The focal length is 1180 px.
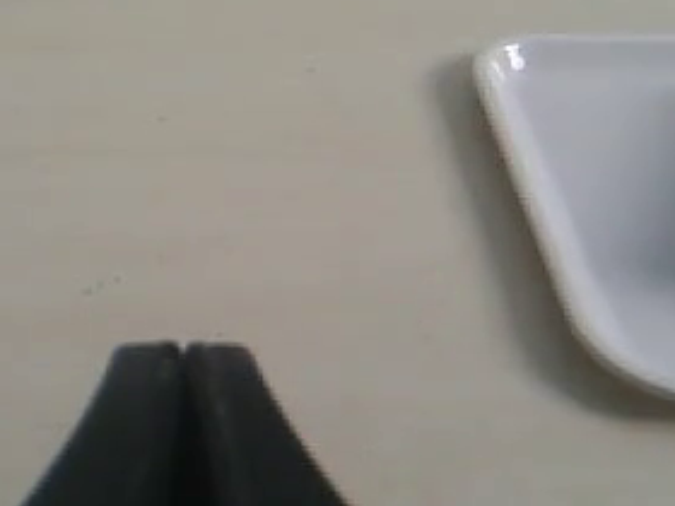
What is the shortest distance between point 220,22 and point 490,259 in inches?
6.76

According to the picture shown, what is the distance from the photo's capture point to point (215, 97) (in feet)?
1.509

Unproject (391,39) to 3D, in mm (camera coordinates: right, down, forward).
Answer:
(23, -90, 505)

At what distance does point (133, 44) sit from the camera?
48.3 centimetres

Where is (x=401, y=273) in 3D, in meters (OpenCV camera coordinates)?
(0.020, 0.006, 0.395)

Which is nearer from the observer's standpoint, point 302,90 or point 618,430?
point 618,430

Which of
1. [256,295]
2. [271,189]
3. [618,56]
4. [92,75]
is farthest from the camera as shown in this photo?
[618,56]

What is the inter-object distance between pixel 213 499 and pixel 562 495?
0.851 feet

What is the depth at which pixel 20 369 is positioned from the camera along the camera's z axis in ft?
1.135

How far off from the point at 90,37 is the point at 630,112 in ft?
0.716

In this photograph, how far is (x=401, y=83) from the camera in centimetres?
47.9

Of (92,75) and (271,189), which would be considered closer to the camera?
(271,189)

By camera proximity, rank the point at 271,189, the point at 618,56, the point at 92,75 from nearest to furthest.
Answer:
the point at 271,189
the point at 92,75
the point at 618,56

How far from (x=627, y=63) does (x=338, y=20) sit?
4.70 inches

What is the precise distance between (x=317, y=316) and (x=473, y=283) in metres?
0.054

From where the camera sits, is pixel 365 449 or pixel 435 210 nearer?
pixel 365 449

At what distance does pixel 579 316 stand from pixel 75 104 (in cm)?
20.1

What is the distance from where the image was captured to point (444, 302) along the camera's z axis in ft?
1.268

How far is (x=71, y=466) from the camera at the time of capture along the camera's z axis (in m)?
0.091

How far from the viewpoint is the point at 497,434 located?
34.9cm

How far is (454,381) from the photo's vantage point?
0.361 m

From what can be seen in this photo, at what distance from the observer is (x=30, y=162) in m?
0.418

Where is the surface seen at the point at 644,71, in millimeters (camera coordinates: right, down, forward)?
(124, -75, 500)
